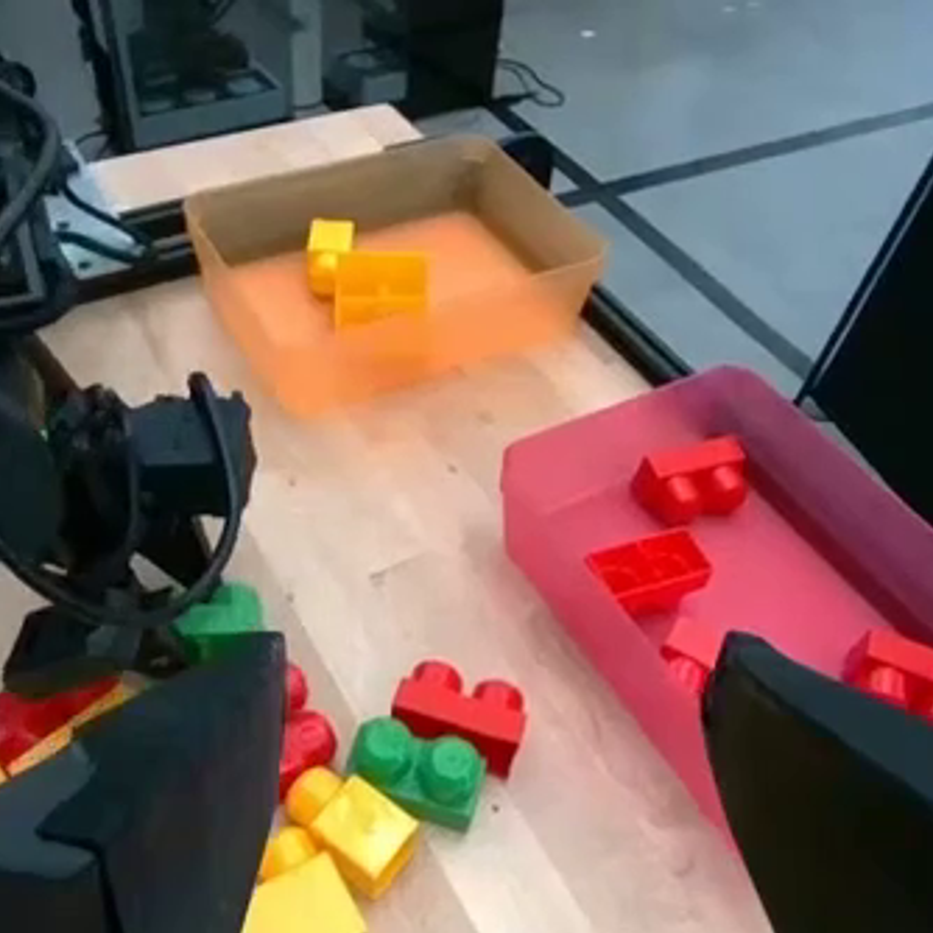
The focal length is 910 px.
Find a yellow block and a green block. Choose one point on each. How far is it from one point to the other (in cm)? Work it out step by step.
Yellow block: pixel (353, 822), depth ≈ 39.4 cm
Green block: pixel (428, 772), depth ≈ 40.6 cm
Offset in the image plane ≈ 3.8 cm
Depth offset = 40.6 − 39.4 = 1.2 cm
Distance = √(offset in the image plane² + depth offset²) = √(3.8² + 1.2²) = 4.0 cm
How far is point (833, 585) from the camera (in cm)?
52.7
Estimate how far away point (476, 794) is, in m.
0.41
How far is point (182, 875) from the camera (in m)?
0.07
